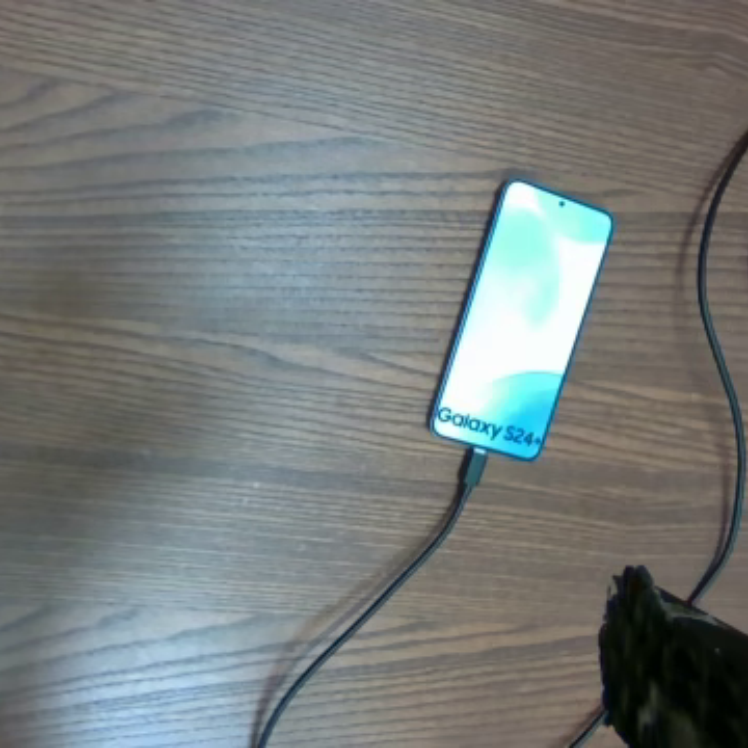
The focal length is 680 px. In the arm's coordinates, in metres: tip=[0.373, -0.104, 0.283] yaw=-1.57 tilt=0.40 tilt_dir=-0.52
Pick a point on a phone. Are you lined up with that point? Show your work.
Phone: pixel (549, 235)
Where the gripper would land: (185, 379)
Offset right in the image ≈ 0.212 m
Offset up in the image ≈ 0.084 m
Image right, in the arm's axes = (cos(yaw), sin(yaw)) = (cos(-1.57), sin(-1.57)) = (0.001, -1.000)
Image up, in the arm's axes = (-sin(yaw), cos(yaw)) = (1.000, 0.001)
Move = offset right · image right + offset up · image up = 0.212 · (0.001, -1.000) + 0.084 · (1.000, 0.001) = (0.084, -0.212) m
New position = tip + move = (0.373, -0.104) + (0.084, -0.212) = (0.457, -0.316) m
Distance to move = √(0.084² + (-0.212)²) = 0.228 m
Lined up (within 0.02 m)? 0.228 ≥ 0.02, so no
